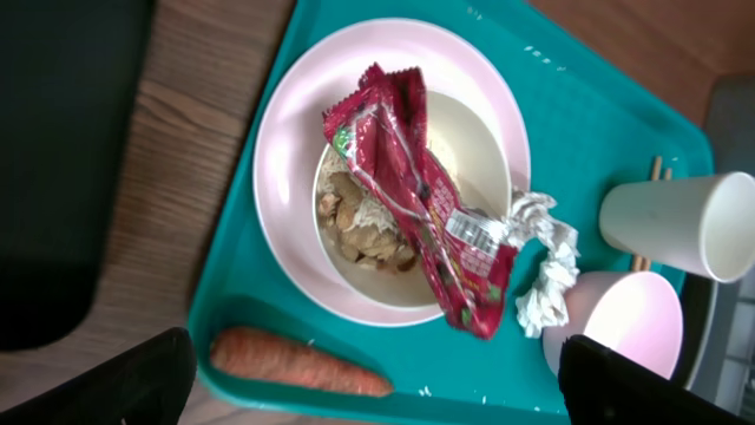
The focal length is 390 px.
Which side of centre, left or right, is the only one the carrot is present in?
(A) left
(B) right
A
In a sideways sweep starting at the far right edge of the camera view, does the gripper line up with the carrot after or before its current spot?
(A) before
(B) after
B
